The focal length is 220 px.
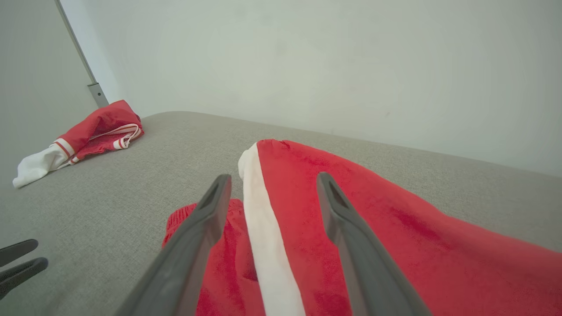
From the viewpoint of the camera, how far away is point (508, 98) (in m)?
0.363

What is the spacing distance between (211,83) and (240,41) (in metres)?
0.178

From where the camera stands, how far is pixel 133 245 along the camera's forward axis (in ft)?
0.693

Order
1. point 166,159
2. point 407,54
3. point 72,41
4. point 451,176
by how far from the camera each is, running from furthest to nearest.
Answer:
point 72,41 → point 407,54 → point 166,159 → point 451,176

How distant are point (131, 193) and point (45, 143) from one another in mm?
906

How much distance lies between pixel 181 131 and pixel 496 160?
635 millimetres

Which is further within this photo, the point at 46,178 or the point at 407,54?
the point at 407,54

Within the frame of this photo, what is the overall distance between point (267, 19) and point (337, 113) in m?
0.276

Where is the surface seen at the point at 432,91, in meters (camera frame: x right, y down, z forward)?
(0.295, -0.164, 0.418)

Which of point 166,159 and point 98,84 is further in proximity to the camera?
point 98,84

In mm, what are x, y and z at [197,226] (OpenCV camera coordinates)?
(-32, 19, 80)

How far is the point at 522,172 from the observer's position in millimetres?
258

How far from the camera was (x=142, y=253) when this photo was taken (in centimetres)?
20.4

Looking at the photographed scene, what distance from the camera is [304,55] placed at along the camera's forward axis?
0.503 m

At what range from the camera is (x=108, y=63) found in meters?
0.909

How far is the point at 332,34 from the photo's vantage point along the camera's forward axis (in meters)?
0.453

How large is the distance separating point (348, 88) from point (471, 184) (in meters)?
0.333

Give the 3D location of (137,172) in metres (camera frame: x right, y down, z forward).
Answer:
(-0.214, -0.003, 0.312)

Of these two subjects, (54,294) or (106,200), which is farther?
(106,200)

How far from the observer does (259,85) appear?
60.3cm

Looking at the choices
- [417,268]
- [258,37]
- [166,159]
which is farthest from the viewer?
[258,37]

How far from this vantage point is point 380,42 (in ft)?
1.374

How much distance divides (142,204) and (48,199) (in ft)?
0.570
